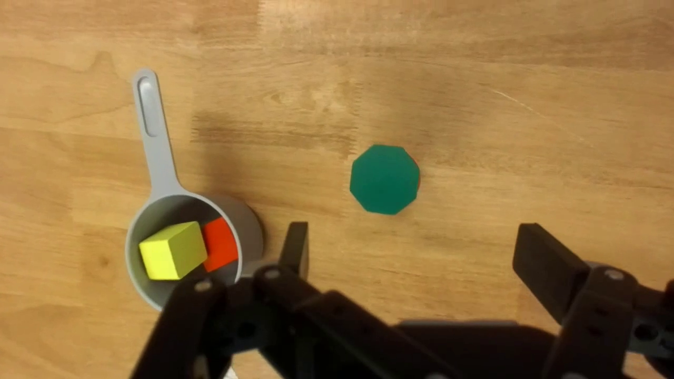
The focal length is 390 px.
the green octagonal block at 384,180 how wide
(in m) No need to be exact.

Just about 0.04 metres.

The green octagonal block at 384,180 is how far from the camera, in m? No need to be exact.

The green octagonal block at 384,180 sits about 0.21 metres away.

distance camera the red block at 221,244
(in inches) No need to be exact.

The camera is 11 inches from the red block at 221,244.

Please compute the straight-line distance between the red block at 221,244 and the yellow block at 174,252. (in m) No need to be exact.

They're about 0.03 metres apart.

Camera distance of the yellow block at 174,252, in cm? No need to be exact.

Approximately 26 centimetres.

